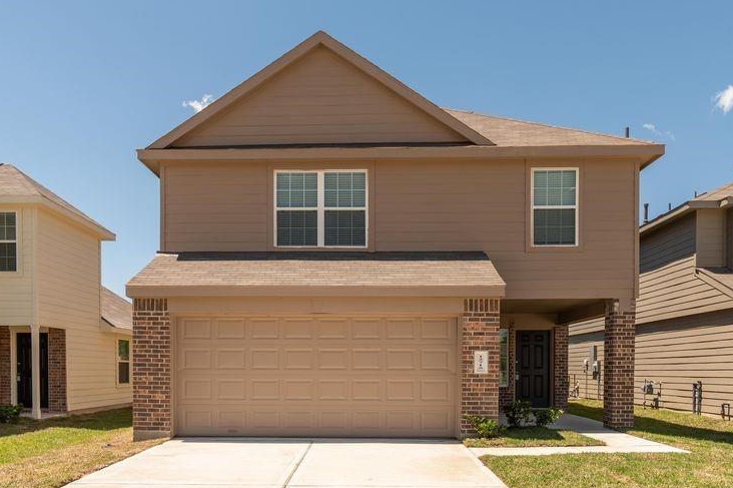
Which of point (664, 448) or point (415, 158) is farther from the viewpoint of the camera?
point (415, 158)

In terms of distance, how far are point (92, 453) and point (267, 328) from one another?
344 centimetres

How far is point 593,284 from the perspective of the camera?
11.1 meters

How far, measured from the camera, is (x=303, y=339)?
33.6ft

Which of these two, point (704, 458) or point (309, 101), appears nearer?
point (704, 458)

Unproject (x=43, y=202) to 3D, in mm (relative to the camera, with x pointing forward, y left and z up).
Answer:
(13662, 8015, 1023)

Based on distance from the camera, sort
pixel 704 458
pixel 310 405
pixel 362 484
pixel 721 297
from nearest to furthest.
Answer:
pixel 362 484 → pixel 704 458 → pixel 310 405 → pixel 721 297

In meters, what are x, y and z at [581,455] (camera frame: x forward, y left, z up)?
(8.35, -3.31, -3.26)

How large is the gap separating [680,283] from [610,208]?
653 cm

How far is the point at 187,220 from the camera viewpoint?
1153 cm

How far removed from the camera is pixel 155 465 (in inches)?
314

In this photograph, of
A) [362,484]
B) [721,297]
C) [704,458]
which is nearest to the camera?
[362,484]

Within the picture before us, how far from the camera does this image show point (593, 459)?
8094mm

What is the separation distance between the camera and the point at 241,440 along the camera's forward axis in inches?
386

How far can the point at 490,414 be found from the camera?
9798 mm

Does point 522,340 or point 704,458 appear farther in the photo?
point 522,340

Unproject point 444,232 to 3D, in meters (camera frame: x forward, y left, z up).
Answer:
(11.31, -1.62, 0.23)

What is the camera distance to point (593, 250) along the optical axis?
11.1m

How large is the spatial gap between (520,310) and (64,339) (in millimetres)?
12362

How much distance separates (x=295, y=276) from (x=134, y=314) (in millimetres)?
2998

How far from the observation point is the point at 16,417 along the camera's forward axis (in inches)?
509

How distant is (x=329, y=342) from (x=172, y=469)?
3474 millimetres

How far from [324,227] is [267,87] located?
131 inches
